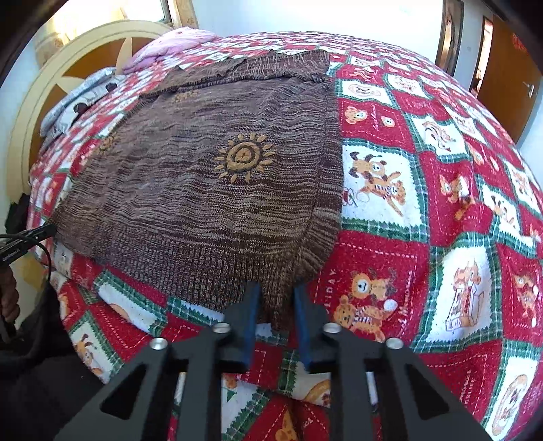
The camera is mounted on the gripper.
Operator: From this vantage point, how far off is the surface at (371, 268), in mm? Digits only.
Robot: 123
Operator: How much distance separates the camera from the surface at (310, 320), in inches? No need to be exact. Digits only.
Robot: 3
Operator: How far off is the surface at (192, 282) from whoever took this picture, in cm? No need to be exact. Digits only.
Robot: 14
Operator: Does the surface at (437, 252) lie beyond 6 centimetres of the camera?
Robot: yes
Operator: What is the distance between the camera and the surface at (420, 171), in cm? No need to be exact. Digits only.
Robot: 15
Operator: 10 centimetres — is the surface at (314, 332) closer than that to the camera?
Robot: yes
